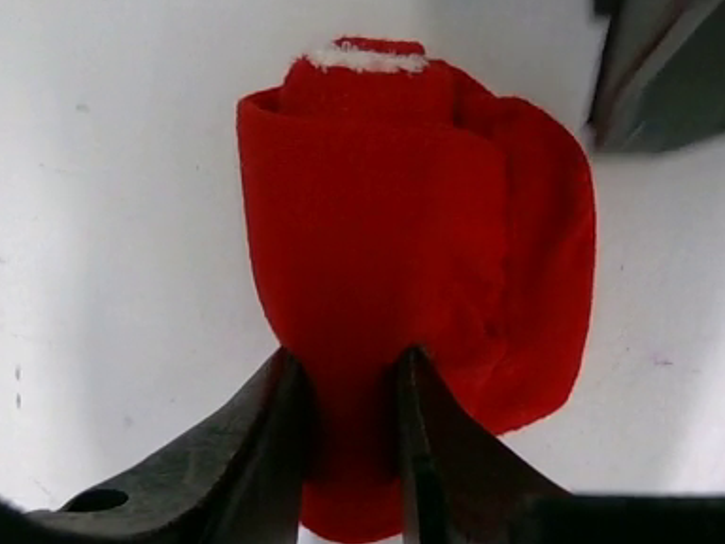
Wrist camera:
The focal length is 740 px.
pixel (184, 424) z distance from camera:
18.3 cm.
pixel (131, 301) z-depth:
17.3 cm.
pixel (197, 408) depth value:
18.2 cm.
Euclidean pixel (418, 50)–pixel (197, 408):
9.9 cm.
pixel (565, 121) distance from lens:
15.2 cm.
